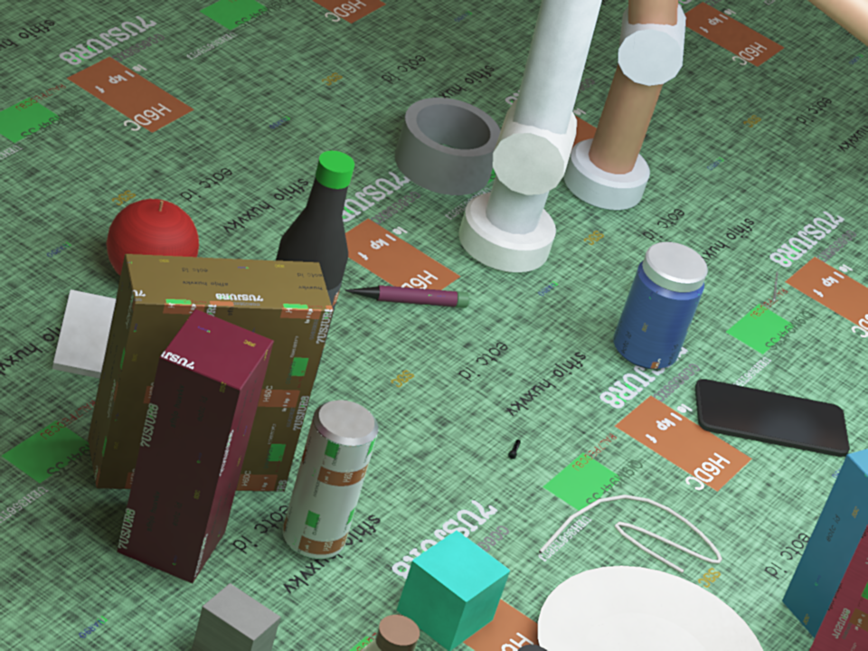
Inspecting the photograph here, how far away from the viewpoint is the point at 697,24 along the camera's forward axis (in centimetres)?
293.6

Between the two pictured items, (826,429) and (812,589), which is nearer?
(812,589)

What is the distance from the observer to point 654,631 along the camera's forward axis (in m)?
2.14

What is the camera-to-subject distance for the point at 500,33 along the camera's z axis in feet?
9.26

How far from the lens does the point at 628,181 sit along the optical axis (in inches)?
102.07

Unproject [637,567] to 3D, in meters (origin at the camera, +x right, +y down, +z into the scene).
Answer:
(0.171, 0.203, 2.179)

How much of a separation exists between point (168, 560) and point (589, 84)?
0.93 metres

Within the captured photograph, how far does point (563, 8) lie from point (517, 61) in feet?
1.51

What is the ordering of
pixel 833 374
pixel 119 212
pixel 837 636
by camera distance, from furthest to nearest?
pixel 833 374 → pixel 119 212 → pixel 837 636

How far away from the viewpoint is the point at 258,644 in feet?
6.48

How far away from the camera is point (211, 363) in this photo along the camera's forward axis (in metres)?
1.95

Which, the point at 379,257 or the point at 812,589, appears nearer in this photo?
the point at 812,589

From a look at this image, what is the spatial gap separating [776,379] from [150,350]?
27.09 inches

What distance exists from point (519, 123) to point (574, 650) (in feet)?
1.81

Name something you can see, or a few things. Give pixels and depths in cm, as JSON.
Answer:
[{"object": "phone", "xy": [771, 418], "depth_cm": 239.3}, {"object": "box", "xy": [193, 445], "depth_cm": 198.3}]

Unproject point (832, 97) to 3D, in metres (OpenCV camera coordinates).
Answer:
(0.442, -0.254, 2.881)

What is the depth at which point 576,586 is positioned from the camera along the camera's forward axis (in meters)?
2.15

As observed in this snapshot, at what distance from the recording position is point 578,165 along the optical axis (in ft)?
8.52
